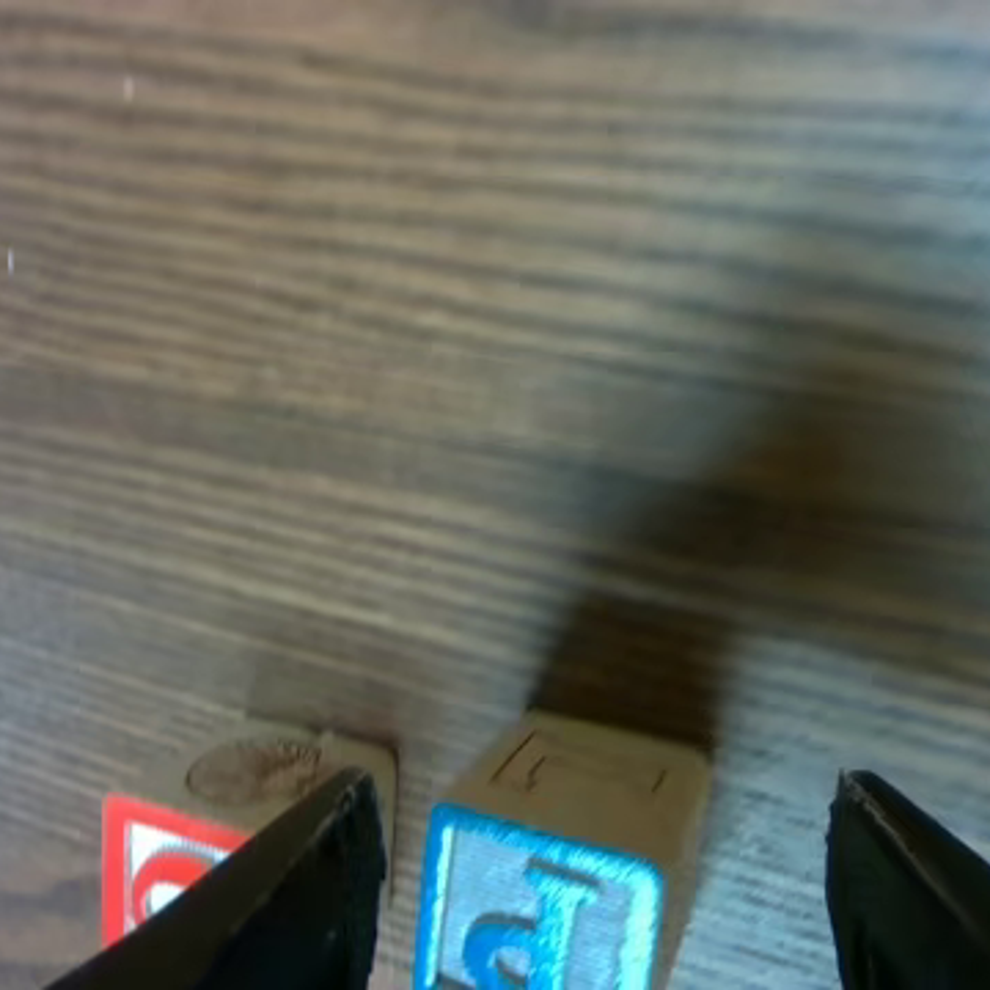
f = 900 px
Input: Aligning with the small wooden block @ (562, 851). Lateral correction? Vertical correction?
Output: Left by 4 mm / down by 9 mm.
